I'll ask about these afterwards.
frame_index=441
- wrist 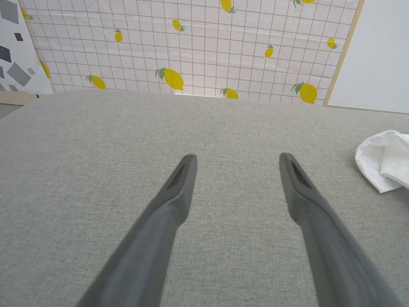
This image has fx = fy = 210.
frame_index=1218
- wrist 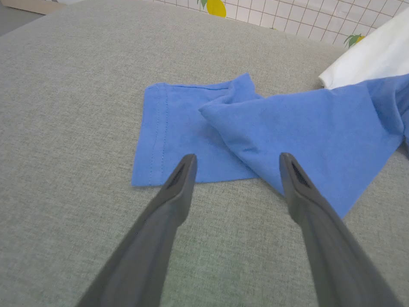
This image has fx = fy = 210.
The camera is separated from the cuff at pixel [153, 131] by 18 cm.
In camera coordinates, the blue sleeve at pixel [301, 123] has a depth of 16 cm.
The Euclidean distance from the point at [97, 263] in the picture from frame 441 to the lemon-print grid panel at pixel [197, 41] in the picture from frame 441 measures 83 cm.
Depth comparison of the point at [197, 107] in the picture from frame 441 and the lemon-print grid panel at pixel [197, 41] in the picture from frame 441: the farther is the lemon-print grid panel at pixel [197, 41] in the picture from frame 441.
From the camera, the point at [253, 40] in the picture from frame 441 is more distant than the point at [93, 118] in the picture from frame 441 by 44 cm.
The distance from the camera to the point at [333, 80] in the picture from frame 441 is 82 cm.
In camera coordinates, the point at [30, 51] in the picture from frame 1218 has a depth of 26 cm.
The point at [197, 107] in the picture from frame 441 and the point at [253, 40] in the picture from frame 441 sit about 57 cm from each other.
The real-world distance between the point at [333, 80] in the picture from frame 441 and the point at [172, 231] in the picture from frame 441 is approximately 99 cm.
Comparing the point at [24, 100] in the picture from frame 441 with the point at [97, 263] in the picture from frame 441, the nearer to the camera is the point at [97, 263] in the picture from frame 441.
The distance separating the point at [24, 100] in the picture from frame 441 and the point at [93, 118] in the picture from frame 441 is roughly 106 cm.
